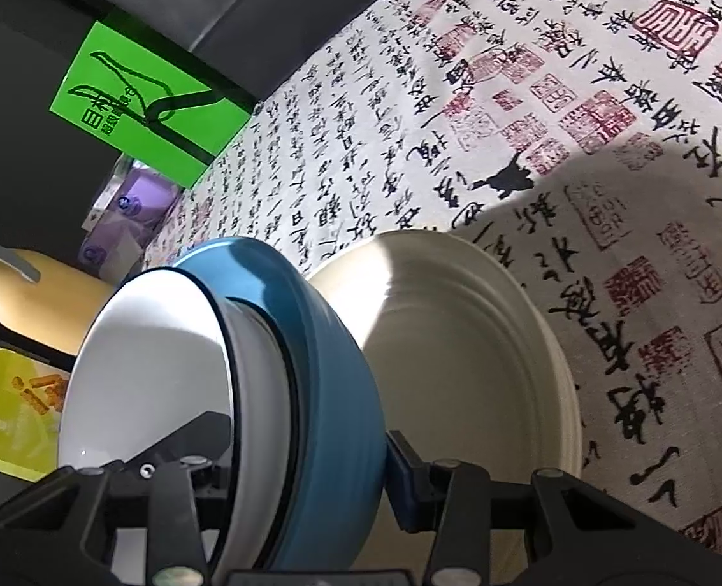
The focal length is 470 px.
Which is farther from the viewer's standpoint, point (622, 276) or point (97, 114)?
point (97, 114)

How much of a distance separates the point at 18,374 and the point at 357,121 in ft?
2.239

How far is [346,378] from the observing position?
11.4 centimetres

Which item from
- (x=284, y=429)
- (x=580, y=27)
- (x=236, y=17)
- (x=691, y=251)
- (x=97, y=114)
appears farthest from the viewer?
(x=97, y=114)

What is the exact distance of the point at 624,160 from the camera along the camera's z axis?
0.631 feet

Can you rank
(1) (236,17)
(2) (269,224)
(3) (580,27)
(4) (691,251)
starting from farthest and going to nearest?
(1) (236,17) → (2) (269,224) → (3) (580,27) → (4) (691,251)

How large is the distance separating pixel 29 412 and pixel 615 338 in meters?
0.791

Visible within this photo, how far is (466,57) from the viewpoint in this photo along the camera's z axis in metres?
0.317

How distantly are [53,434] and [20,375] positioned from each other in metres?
0.126

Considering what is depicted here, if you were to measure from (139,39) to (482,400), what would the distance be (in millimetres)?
631

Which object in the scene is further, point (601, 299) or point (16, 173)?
point (16, 173)

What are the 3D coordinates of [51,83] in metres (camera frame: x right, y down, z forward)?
(-1.836, -1.335, 2.241)

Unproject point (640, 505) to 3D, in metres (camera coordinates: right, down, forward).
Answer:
(0.096, 0.069, 0.128)

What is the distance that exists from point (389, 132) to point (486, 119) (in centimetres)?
9.5

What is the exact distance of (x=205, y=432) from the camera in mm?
134

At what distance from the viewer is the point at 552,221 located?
211 millimetres

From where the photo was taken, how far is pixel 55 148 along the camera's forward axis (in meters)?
2.519

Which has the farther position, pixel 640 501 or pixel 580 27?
pixel 580 27

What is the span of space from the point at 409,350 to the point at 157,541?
0.163 m

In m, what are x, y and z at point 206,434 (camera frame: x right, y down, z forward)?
(-0.047, 0.043, 0.134)

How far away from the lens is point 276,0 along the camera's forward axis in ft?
1.661

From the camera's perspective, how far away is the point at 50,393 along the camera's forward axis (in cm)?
66.4

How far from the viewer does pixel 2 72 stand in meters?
2.059
